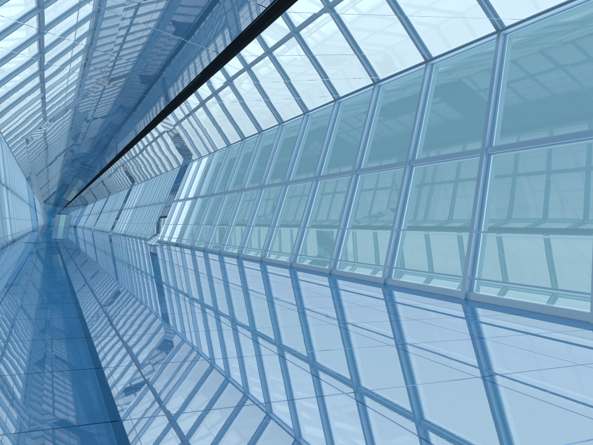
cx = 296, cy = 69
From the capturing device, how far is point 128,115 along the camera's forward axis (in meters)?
13.3

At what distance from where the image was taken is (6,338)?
12.5 feet

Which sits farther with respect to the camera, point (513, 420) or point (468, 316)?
point (468, 316)

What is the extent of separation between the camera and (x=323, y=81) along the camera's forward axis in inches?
441

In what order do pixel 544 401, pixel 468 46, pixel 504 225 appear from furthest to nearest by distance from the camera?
pixel 504 225, pixel 468 46, pixel 544 401

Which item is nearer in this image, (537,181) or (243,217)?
(243,217)

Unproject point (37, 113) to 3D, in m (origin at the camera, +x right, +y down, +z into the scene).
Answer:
(-8.28, 1.39, 15.66)

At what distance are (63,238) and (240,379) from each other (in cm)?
2841

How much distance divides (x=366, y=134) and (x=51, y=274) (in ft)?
23.5

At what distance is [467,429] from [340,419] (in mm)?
604

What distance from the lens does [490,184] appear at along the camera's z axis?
49734 mm

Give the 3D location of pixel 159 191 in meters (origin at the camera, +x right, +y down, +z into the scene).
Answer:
(-9.58, 8.52, 34.31)

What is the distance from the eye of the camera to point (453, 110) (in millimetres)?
50845

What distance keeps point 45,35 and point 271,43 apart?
4.36 meters

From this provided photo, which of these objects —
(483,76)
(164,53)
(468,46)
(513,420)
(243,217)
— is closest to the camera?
(513,420)

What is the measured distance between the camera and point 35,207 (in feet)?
69.1

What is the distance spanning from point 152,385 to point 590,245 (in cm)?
5977

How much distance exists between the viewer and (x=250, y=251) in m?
32.0

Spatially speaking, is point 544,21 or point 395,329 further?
point 544,21

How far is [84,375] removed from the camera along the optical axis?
2.97m

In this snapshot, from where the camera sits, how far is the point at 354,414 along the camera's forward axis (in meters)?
2.47

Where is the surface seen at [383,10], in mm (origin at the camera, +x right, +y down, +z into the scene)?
(1213, -825, 6872)

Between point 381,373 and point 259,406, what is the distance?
3.40ft
